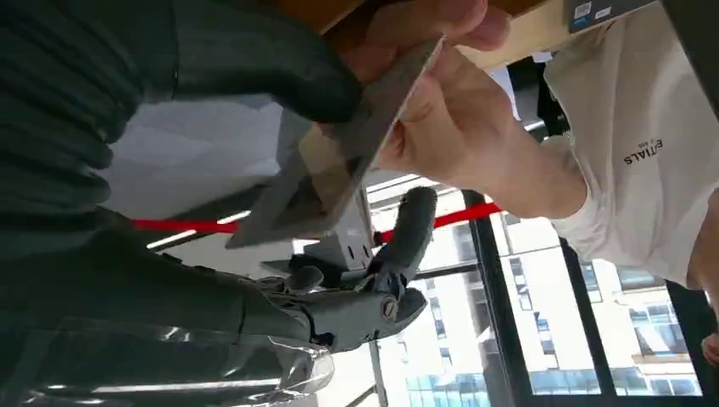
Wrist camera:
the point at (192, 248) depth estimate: 401.1cm
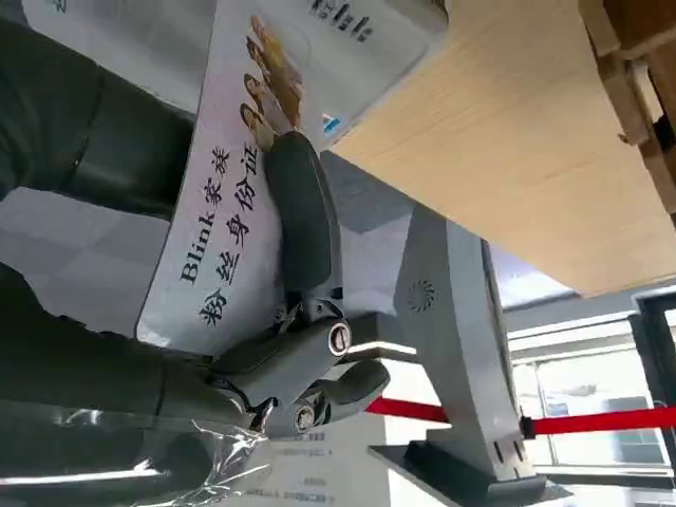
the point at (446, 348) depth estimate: 123.8cm
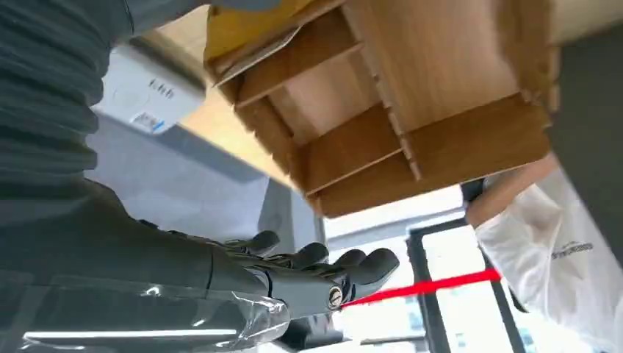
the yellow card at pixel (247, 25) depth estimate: 20.7cm
